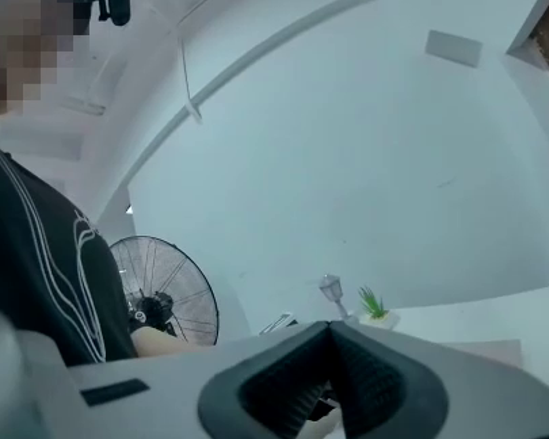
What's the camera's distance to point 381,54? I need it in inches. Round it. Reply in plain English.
It's 26 in away.

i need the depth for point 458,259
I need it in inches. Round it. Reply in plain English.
Roughly 21 in from the viewpoint.

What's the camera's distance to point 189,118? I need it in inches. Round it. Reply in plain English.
Looks like 50 in.

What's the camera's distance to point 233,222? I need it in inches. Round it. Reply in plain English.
42 in.

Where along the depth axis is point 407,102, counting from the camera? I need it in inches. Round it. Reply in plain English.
It's roughly 24 in from the lens.

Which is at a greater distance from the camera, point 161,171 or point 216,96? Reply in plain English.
Point 161,171 is farther.

